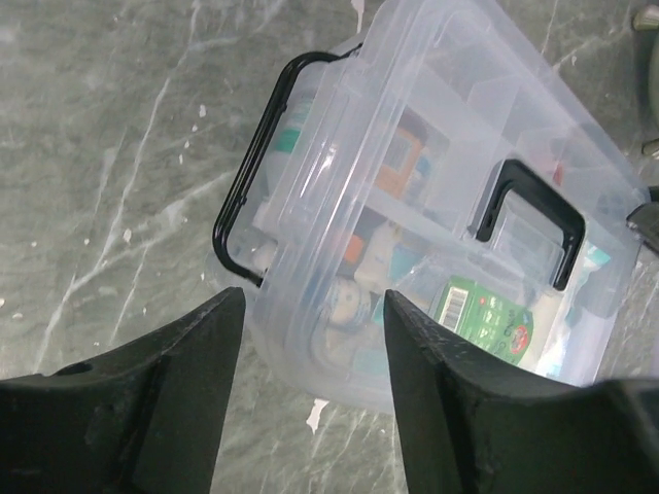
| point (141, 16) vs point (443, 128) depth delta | 0.06 m. |
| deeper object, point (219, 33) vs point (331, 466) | Point (331, 466). |
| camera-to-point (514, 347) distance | 0.21 m. |
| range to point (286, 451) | 0.30 m. |
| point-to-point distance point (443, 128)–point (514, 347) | 0.12 m. |
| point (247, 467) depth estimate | 0.28 m. |
